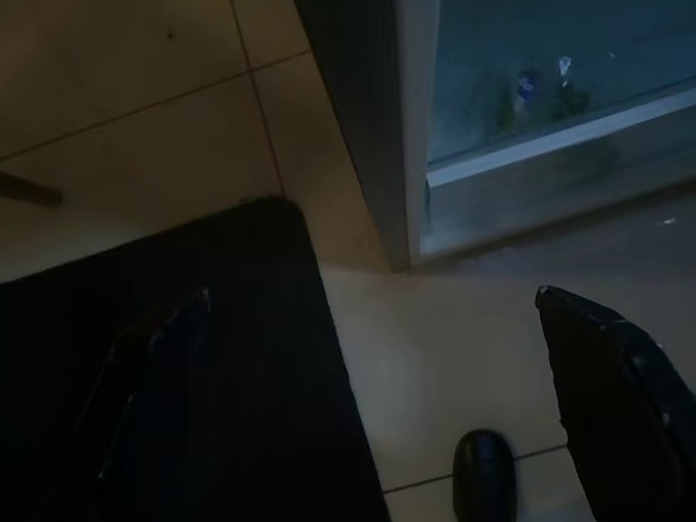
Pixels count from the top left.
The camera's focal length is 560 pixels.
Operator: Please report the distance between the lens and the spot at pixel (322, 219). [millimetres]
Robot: It's about 715 mm away.
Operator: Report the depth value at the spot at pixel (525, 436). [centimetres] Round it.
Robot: That's 64 cm.
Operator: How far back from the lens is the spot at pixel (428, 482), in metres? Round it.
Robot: Approximately 0.65 m.
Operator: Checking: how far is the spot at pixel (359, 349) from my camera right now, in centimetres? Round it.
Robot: It's about 68 cm away.
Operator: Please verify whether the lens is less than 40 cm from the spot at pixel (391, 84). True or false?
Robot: true
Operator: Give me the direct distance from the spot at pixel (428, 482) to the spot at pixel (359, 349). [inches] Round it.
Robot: Best guess: 7 in.
